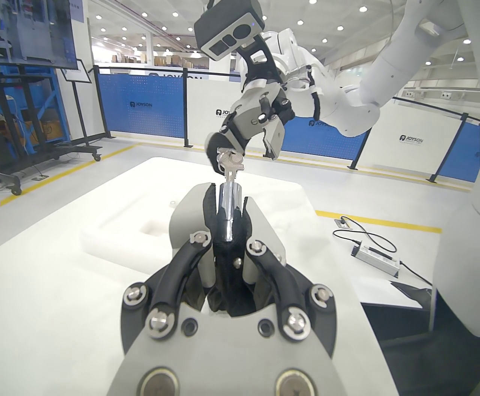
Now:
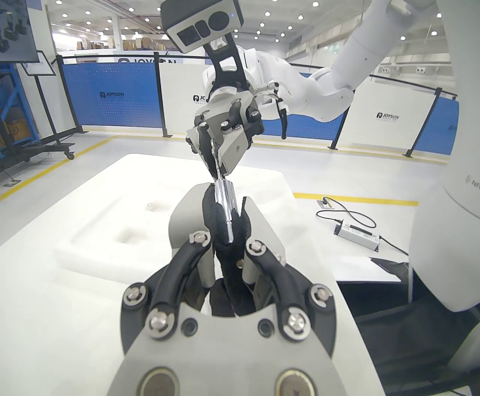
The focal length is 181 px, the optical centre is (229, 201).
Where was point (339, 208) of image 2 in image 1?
[358, 229]
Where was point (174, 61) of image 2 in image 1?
[200, 77]
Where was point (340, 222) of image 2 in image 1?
[358, 243]
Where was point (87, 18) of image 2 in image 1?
[123, 34]
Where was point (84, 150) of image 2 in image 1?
[110, 154]
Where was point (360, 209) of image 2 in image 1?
[380, 232]
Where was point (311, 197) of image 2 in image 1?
[328, 215]
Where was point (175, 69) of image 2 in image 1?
[200, 84]
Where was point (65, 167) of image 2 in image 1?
[91, 167]
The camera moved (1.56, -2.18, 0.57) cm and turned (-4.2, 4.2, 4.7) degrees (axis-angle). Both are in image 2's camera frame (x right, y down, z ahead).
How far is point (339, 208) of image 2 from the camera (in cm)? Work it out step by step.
Match in image 1: (358, 229)
Lens distortion: small
Without the rotation = (358, 229) rotated by (4.2, -4.2, -4.7) degrees = (339, 205)
Shift in y = 205 - 208 = -3 px, too small to triangulate
Depth by eye ≈ 157.2 cm
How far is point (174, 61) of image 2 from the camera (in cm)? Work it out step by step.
Match in image 1: (200, 77)
Lens distortion: too large to triangulate
Depth by eye ≈ 255.0 cm
